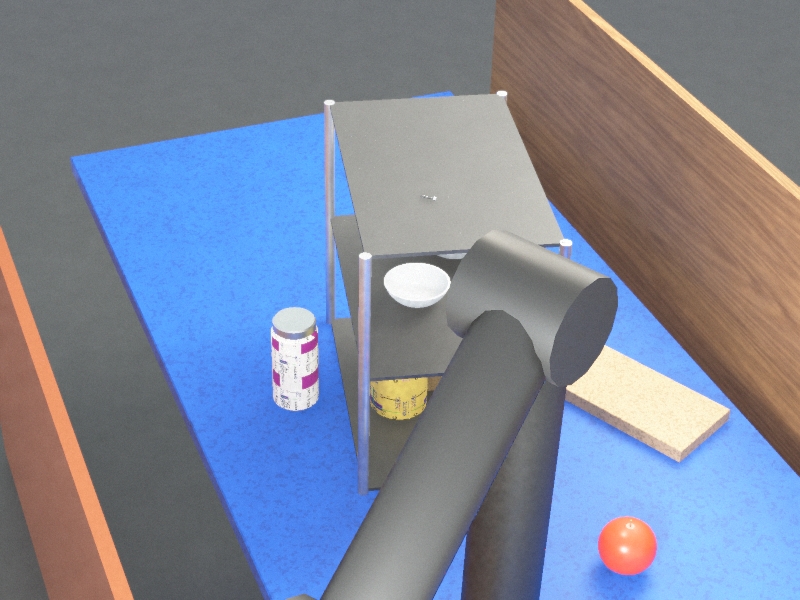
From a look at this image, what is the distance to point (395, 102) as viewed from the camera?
2.163 metres

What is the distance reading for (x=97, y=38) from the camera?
462.2 centimetres

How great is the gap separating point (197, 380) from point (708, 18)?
3.039m

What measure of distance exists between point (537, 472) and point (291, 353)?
769 mm

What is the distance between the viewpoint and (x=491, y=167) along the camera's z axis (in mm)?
2022

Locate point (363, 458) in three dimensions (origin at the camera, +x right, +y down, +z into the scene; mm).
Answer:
(-48, 209, 2024)

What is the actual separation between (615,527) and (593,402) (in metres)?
0.305

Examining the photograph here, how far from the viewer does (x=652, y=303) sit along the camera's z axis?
260.6cm

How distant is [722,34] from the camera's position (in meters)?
4.736

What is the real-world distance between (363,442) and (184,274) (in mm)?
602

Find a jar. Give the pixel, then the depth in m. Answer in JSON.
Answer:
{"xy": [295, 359], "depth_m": 2.142}

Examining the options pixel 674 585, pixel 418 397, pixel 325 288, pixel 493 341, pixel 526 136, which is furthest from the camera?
pixel 526 136

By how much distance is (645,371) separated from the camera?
7.419 feet

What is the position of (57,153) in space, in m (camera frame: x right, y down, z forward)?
(-0.907, -0.388, 4.062)

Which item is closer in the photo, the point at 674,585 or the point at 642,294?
the point at 674,585

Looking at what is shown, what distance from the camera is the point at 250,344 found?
2329mm

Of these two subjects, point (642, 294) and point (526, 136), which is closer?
point (642, 294)

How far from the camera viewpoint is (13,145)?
4.091m
